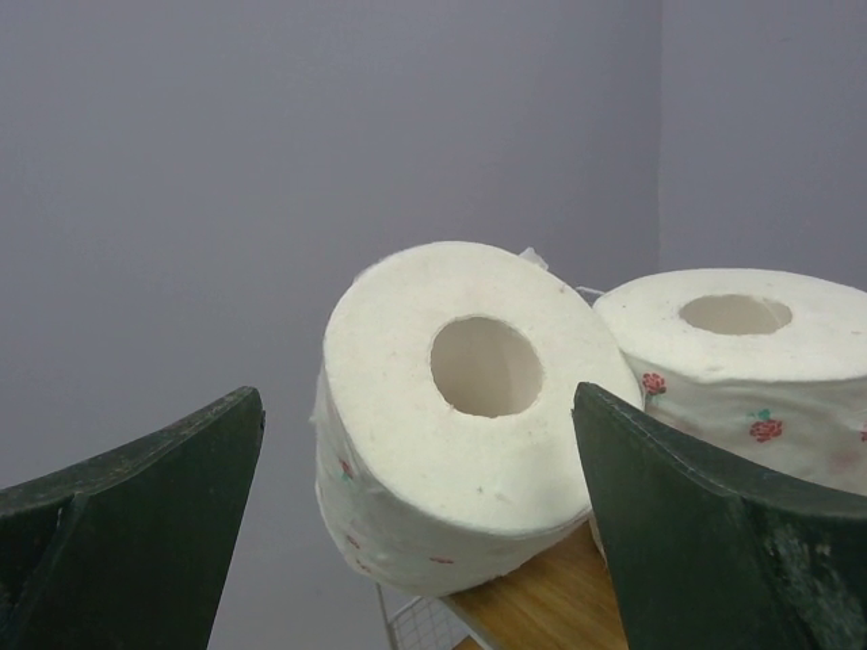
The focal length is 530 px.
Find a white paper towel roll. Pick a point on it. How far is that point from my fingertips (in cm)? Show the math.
Where the fingertips would meet: at (415, 398), depth ≈ 14.9 cm
White paper towel roll: at (458, 345), depth ≈ 19.2 cm
Forward = object depth − fingertip depth = 19.2 − 14.9 = 4.3 cm
Right of the fingertips ≈ 1.4 cm
Down from the fingertips ≈ -1.3 cm
Straight-line distance = √(forward² + right² + down²) = √(4.3² + 1.4² + (-1.3)²) = 4.7 cm
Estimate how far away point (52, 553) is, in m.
0.07
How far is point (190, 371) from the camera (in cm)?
44.2
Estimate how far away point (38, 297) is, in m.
0.39
